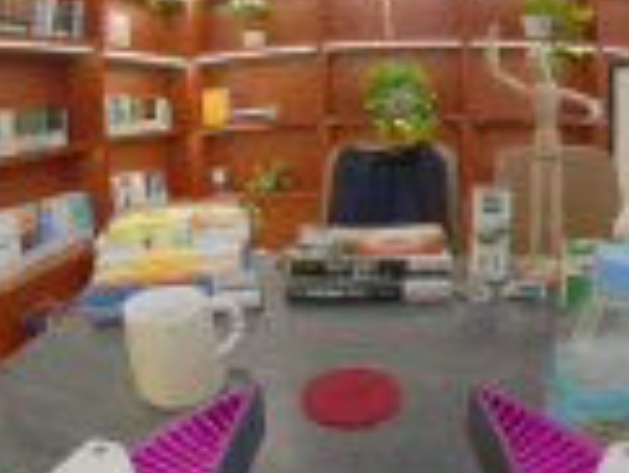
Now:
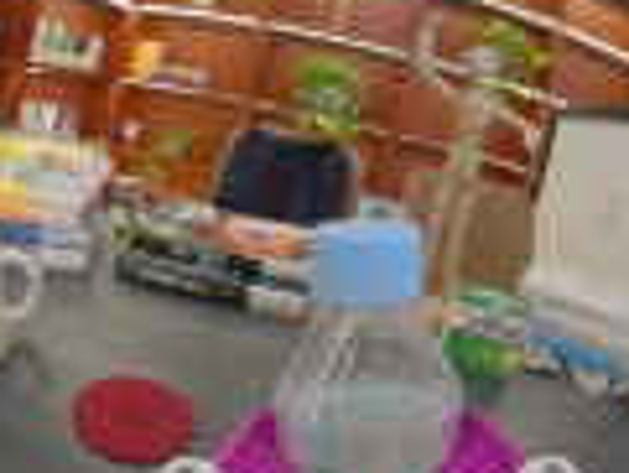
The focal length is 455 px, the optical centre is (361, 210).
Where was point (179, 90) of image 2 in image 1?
[255, 128]
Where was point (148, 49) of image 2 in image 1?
[214, 97]
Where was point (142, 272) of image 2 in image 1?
[310, 292]
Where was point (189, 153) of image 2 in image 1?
[281, 183]
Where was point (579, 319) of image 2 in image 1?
out of view
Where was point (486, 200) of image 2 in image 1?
[571, 164]
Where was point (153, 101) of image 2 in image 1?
[233, 143]
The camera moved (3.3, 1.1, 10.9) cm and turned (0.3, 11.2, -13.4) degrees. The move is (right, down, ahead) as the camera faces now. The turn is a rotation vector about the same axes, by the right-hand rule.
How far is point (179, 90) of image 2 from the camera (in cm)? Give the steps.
Match in image 1: (255, 128)
Lens distortion: too large to triangulate
Depth ≈ 230.5 cm
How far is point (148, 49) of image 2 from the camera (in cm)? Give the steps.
Match in image 1: (214, 97)
Lens distortion: too large to triangulate
Depth ≈ 221.6 cm
